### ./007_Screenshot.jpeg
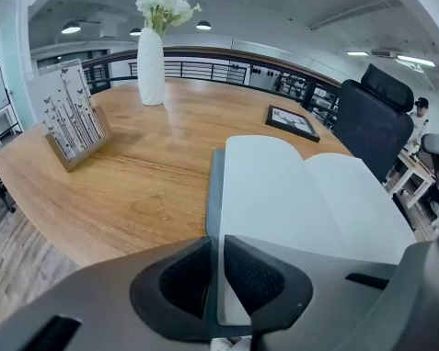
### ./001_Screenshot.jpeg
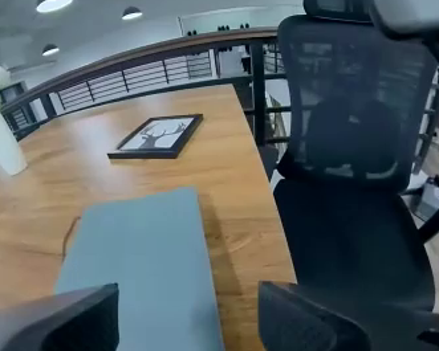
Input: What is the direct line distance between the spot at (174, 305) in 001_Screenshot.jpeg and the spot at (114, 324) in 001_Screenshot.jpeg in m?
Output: Approx. 0.075 m.
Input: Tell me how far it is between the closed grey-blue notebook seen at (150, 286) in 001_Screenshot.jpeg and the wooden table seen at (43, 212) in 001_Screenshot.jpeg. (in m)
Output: Approx. 0.253 m.
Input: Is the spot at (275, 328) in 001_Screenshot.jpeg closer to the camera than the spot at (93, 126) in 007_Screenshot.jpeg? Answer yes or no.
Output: Yes.
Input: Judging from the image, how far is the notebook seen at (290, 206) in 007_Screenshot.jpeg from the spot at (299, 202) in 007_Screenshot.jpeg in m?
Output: Approx. 0.014 m.
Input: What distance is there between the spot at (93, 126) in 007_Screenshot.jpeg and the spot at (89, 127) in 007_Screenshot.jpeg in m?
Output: Approx. 0.007 m.
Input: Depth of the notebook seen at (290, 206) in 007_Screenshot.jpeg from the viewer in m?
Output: Approx. 0.148 m.
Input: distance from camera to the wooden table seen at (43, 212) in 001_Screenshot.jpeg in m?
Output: Approx. 0.248 m.
